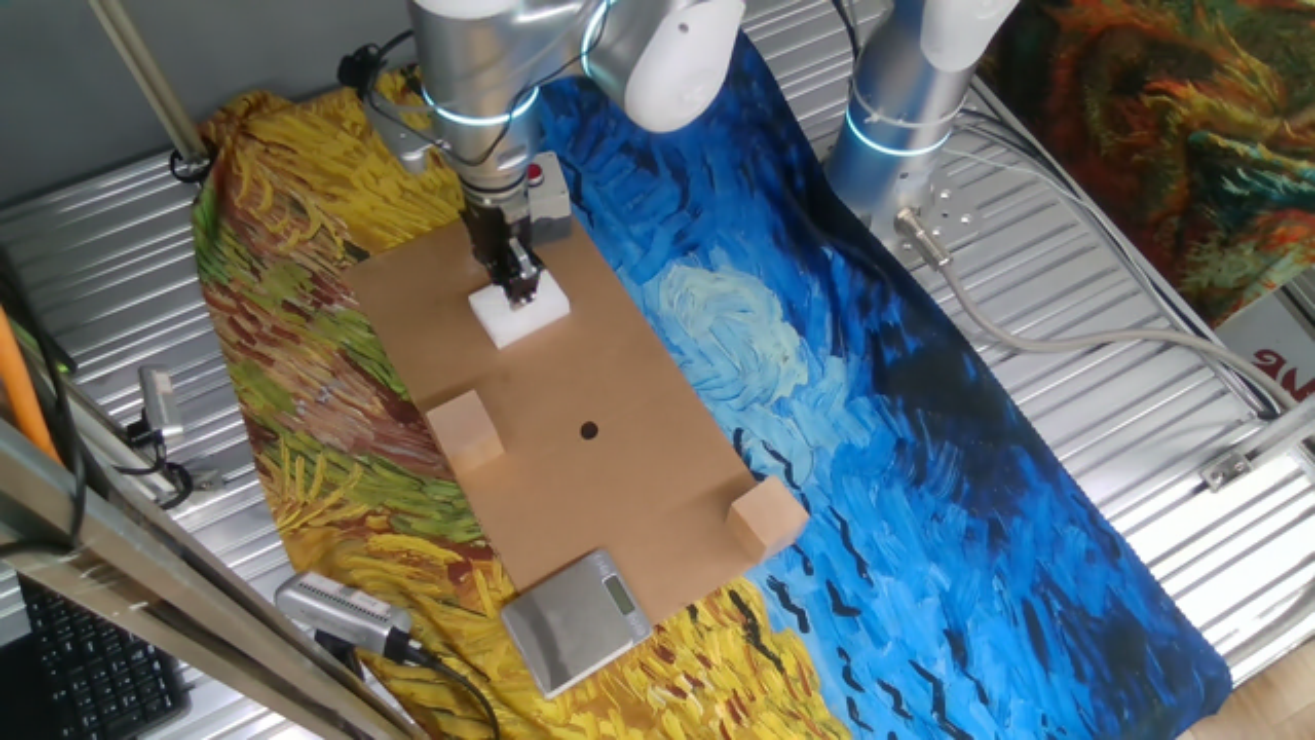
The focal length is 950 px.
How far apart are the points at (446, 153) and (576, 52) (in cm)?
16.4
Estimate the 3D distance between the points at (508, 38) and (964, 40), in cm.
46.9
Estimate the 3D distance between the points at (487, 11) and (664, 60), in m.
0.140
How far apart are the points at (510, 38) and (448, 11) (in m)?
0.055
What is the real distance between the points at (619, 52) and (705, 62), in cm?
6.9
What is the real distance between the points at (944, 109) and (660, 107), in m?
0.418
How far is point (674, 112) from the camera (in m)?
0.778
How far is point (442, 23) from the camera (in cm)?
72.8
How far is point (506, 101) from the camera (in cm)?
80.5
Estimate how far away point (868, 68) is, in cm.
103.4
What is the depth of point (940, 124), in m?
1.056
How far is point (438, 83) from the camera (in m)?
0.787
